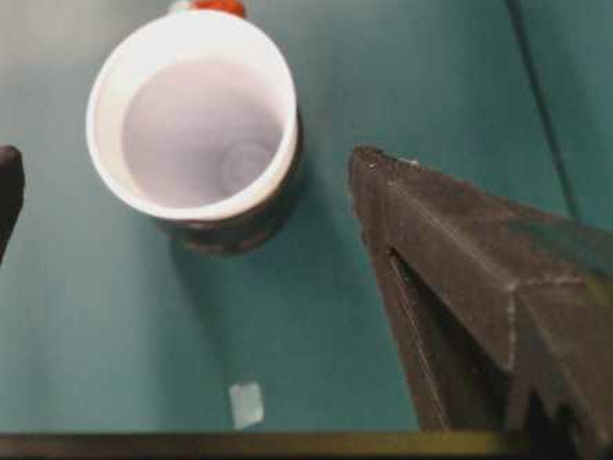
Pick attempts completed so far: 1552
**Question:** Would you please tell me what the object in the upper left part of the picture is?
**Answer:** It is a cup.

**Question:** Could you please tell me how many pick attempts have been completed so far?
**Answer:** So far, 1552 pick attempts have been completed.

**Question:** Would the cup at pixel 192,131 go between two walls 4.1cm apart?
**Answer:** No

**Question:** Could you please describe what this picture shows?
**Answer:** A cup with a white interior and a dark outside stands on a green surface, with a small red-orange item partly hidden behind it, a small pale patch on the surface, and dark gripper parts at the edges of the view.

